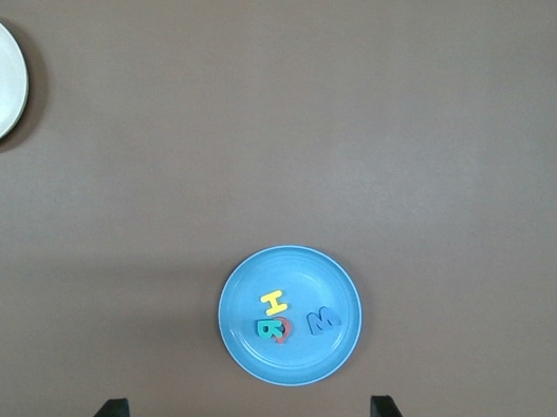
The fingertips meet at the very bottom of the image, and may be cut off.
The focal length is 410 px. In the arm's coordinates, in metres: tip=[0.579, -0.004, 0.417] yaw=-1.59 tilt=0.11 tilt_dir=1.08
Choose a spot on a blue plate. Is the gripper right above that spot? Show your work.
Blue plate: pixel (291, 318)
Going straight down, the gripper lands at: (297, 276)
Error right in the image: about -0.010 m
Error up in the image: about -0.059 m
Image right, in the arm's axes = (cos(yaw), sin(yaw)) = (cos(-1.59), sin(-1.59)) = (-0.019, -1.000)
Image up, in the arm's axes = (-sin(yaw), cos(yaw)) = (1.000, -0.019)
Move = error right * image right + error up * image up = -0.010 * (-0.019, -1.000) + (-0.059) * (1.000, -0.019) = (-0.059, 0.011) m
Goal = tip + move = (0.579, -0.004) + (-0.059, 0.011) = (0.520, 0.007) m
Length of the move = sqrt((-0.059)^2 + 0.011^2) = 0.060 m
Lined up (within 0.02 m)? 0.060 >= 0.02, so no
